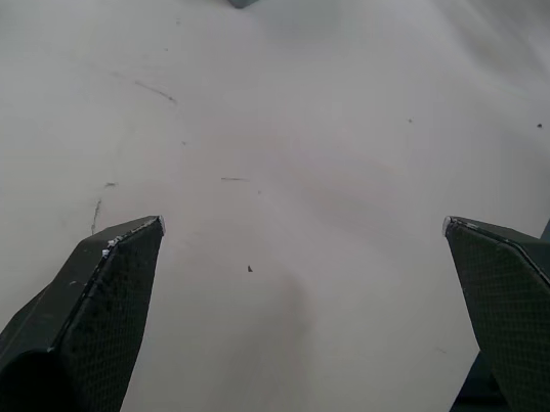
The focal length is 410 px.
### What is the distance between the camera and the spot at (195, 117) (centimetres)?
13.8 centimetres

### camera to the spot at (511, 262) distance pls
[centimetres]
7.4 centimetres

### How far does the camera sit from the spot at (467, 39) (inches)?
9.4 inches

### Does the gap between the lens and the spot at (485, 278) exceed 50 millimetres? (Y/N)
Y

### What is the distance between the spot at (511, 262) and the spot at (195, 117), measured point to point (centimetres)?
10.4 centimetres

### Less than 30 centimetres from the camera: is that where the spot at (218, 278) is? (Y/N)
Y

